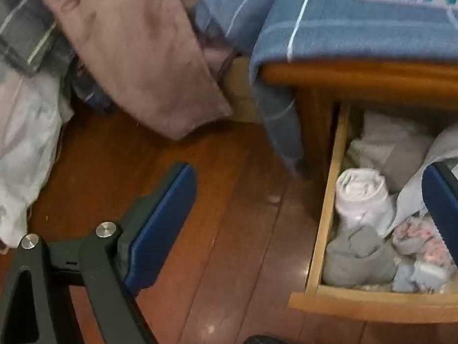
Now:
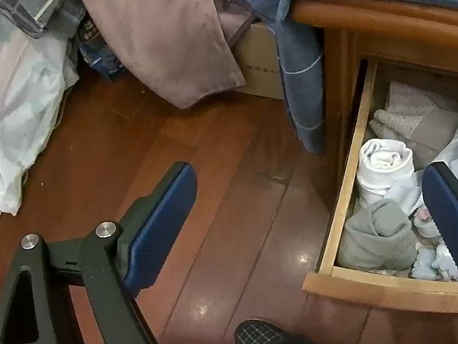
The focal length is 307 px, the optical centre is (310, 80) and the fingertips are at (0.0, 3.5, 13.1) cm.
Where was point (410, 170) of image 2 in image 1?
[383, 196]
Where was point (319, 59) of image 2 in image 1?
[293, 102]
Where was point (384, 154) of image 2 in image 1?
[358, 184]
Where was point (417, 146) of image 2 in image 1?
[391, 171]
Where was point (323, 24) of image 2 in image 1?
[289, 82]
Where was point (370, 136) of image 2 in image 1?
[347, 164]
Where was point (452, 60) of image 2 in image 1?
[414, 100]
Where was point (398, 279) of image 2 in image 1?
[381, 293]
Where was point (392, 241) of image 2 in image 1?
[369, 261]
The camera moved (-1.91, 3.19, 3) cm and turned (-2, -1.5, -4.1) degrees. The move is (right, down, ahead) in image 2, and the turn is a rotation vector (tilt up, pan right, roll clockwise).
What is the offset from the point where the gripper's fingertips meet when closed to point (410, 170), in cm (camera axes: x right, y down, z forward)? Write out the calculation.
Match in image 1: (383, 196)
Lens distortion: noticeable, but triangulation still works here
Corrected for the turn = (383, 196) rotated by (2, 1.5, 4.1) degrees = (382, 190)
Shift in x = 382 - 410 = -28 px
Pixels from centre = 382 - 310 = 72 px
Depth = (focal length * move right - pixels from centre * move ahead) / shift = (307 * (-1.91) - 72 * 3) / (-28) = (-586.37 - 216) / (-28) = -802.37 / (-28) = 28.7 cm
Right of the camera ~ 10.0 cm
Down from the camera ~ 9.0 cm
Offset = (right, down, depth) - fingertips = (10.0, 9.0, 28.7) - (0.0, 3.5, 13.1) = (10.0, 5.5, 15.6) cm
Would the fingertips close on that exact spot? no
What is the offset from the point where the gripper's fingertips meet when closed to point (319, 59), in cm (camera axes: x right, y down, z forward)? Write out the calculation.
Match in image 1: (293, 102)
Lens distortion: small
Corrected for the turn = (293, 102) rotated by (2, 1.5, 4.1) degrees = (300, 90)
Shift in y = 90 - 59 = 31 px
Pixels from centre = 90 - 80 = 10 px
Depth = (focal length * move down - pixels from centre * move ahead) / shift = (307 * 3.19 - 10 * 3) / 31 = (979.33 - 30) / 31 = 949.33 / 31 = 30.6 cm
Right of the camera = (x - centre x) * depth / focal length = (319 - 310) * 30.6 / 307 = 0.9 cm
Down from the camera = (y - centre y) * depth / focal length = (59 - 80) * 30.6 / 307 = -2.1 cm
Offset = (right, down, depth) - fingertips = (0.9, -2.1, 30.6) - (0.0, 3.5, 13.1) = (0.9, -5.6, 17.5) cm
Would the fingertips close on that exact spot? no
